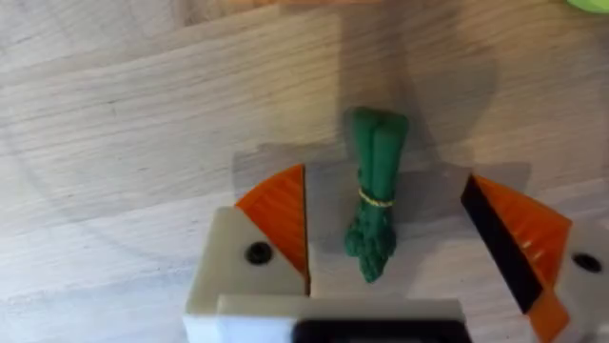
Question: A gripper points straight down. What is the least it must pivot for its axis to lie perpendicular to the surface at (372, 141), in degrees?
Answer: 46°

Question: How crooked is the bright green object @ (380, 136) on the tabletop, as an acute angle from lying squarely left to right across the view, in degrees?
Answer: 89°

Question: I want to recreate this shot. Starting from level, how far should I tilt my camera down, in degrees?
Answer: 64°

